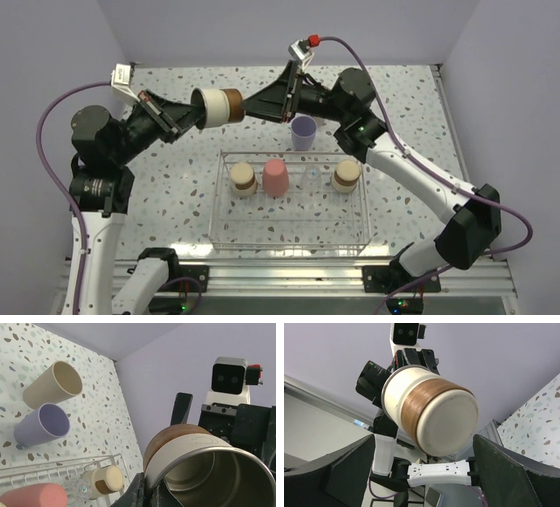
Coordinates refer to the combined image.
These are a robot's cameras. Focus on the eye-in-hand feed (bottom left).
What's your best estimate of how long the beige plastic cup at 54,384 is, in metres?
0.144
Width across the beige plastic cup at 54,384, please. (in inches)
2.9
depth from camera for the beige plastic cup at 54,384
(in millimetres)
489
